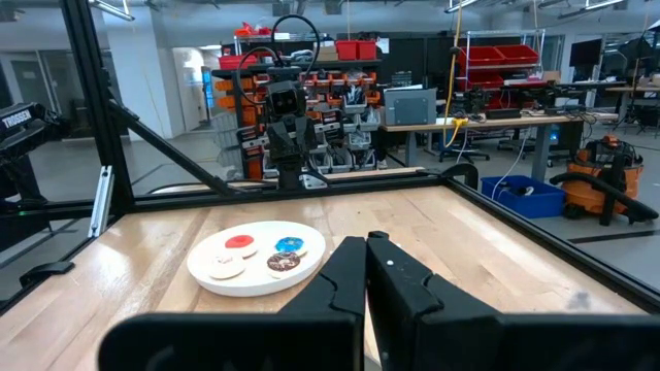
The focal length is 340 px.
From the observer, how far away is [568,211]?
94.89 inches

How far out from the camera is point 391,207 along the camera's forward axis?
673mm

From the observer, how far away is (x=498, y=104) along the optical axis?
3.49 meters

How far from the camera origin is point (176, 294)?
1.395ft

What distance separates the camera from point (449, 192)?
0.74m

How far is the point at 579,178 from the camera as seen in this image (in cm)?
232.8

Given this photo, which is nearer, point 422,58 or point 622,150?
point 622,150

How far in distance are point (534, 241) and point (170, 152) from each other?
704mm

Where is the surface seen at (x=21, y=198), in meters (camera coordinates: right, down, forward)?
(-0.691, 0.025, 0.732)

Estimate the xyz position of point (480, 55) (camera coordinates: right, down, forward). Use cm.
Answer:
(158.2, -141.5, 355.3)

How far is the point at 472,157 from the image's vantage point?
12.327ft

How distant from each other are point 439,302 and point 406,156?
2.61 meters

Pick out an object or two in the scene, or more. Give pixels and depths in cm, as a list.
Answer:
- orange shop vacuum [604, 169]: 224.4 cm
- blue tub [526, 188]: 258.5 cm

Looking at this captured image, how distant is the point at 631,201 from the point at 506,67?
1923 millimetres

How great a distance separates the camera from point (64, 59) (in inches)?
164.00

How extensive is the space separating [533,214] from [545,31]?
3.71 metres

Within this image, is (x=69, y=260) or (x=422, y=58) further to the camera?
(x=422, y=58)

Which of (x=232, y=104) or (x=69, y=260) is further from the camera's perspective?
(x=232, y=104)
